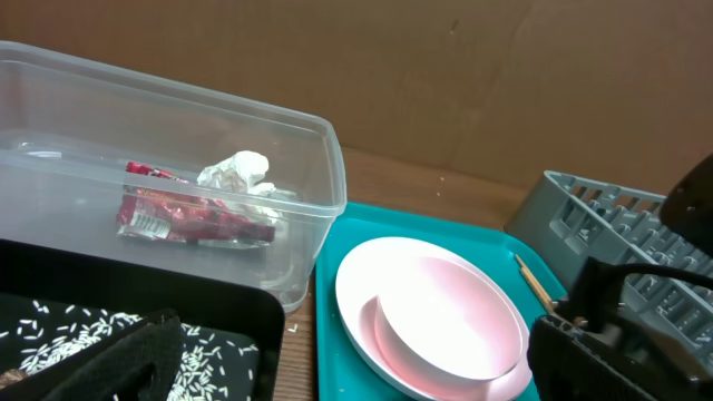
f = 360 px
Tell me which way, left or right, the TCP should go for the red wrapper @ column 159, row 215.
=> Left
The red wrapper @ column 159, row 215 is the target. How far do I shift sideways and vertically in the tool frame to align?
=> 5.1 inches to the left, then 1.5 inches down
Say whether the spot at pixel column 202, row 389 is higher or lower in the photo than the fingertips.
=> Lower
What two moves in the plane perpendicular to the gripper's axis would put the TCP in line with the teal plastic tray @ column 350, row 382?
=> 0.2 inches to the left, then 6.4 inches down
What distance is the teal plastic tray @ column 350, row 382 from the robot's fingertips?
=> Approximately 7.7 inches
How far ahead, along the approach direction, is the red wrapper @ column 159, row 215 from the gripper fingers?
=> Approximately 5.3 inches
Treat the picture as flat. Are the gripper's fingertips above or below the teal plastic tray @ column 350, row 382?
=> Above
